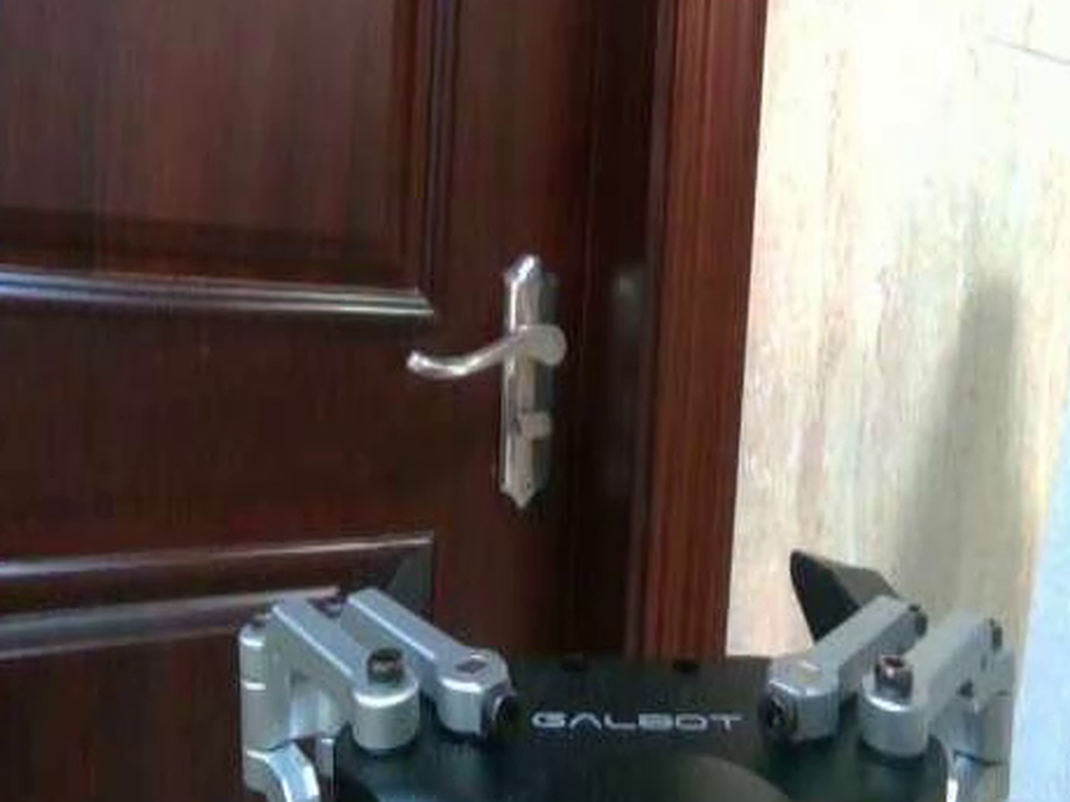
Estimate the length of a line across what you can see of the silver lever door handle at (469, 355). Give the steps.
Real size ≈ 11.8 cm
Endpoints: (406, 363), (566, 343)
Size in pixels = √((566 - 406)² + (363 - 343)²) = 161 px
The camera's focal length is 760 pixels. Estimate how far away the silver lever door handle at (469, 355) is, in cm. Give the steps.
Depth = focal length · real size / size in pixels = 760 · 11.8 / 161 = 55.7 cm
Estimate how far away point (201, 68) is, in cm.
50.3
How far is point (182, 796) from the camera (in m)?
0.524
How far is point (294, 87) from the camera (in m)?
0.526
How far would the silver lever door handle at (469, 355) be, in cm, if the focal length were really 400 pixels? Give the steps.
Depth = focal length · real size / size in pixels = 400 · 11.8 / 161 = 29.3 cm
